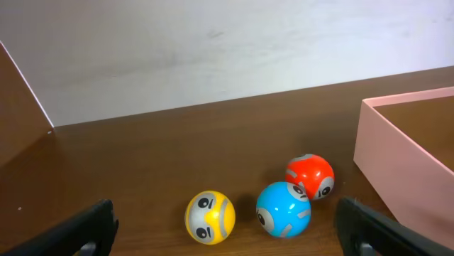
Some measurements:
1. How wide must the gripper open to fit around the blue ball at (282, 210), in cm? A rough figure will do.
6 cm
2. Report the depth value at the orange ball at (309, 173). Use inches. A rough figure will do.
11 in
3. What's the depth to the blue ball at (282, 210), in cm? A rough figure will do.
23 cm
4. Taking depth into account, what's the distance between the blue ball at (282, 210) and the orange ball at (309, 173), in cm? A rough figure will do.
6 cm
